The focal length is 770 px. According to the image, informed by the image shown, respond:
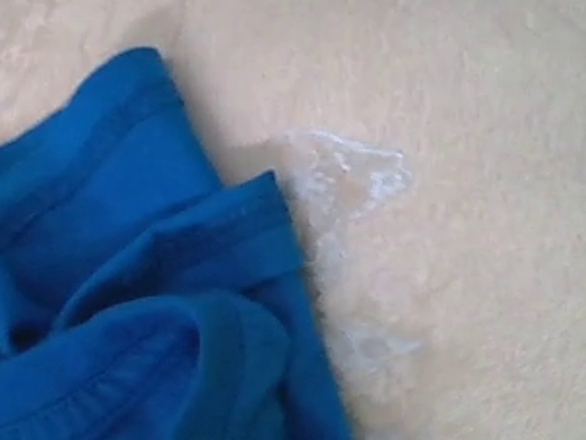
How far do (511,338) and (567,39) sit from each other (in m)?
0.060

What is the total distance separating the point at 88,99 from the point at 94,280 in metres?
0.047

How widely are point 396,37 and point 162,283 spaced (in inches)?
3.01

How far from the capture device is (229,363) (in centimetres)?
15.4

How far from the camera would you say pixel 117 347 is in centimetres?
16.7

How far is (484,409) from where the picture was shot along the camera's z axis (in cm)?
16.3

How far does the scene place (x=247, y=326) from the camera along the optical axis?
0.161m

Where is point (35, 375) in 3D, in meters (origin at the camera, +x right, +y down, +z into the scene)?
(-0.060, 0.036, 0.170)

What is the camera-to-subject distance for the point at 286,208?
0.589 ft

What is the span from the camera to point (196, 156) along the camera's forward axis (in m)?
0.182

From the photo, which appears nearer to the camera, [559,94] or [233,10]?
[559,94]

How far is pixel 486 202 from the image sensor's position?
16.5 centimetres

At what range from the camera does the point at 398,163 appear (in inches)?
6.78

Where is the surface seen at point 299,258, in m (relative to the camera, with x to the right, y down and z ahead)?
(0.001, 0.009, 0.174)

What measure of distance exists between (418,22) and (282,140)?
0.128 feet

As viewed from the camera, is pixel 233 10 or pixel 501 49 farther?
pixel 233 10

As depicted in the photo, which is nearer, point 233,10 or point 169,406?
point 169,406

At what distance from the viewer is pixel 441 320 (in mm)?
167

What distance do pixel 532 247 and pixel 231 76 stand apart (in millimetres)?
79

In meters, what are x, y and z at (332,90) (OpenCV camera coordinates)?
(0.008, -0.029, 0.179)
